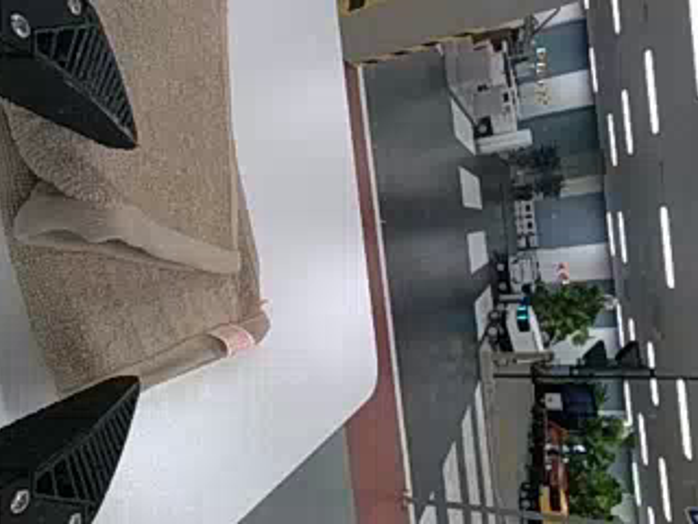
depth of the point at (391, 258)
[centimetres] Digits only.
359.9
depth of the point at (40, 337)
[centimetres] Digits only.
23.1
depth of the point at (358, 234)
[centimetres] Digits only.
58.1
